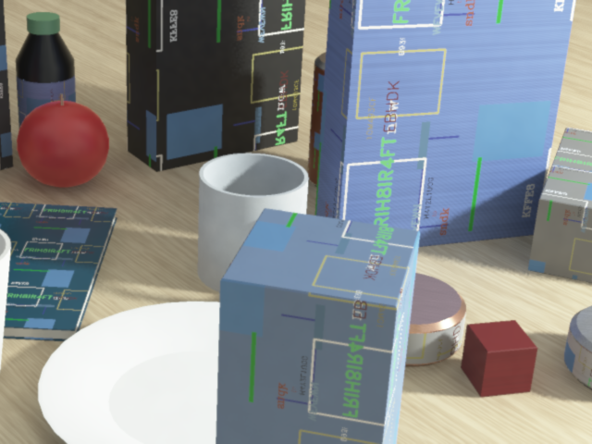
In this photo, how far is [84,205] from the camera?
3.337 feet

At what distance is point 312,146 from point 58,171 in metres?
0.232

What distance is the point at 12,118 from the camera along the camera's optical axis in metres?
1.194

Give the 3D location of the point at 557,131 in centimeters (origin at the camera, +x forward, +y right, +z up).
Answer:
(124.8, 28.6, 9.9)

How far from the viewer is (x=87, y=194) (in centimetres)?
103.8

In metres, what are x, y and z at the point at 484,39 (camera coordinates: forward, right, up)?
(0.909, 0.150, 0.146)

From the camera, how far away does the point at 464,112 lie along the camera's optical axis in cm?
93.4

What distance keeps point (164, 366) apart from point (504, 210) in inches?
14.02

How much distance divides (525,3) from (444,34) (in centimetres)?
7.2

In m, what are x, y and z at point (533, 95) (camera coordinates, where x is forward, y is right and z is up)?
(0.947, 0.197, 0.105)

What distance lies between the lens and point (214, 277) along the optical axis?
0.889 metres

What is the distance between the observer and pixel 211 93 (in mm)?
1092

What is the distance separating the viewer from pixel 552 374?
0.812 m

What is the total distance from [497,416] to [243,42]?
0.483 metres

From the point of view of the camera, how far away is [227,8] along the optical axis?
1065 millimetres

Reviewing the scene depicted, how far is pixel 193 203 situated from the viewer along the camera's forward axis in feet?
3.394
